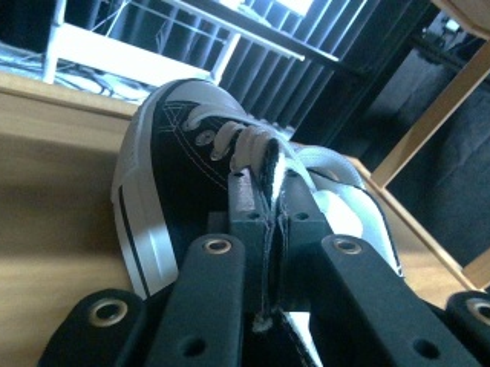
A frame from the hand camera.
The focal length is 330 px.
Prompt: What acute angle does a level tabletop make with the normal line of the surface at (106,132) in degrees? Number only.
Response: 90

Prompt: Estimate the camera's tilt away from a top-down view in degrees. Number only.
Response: 60

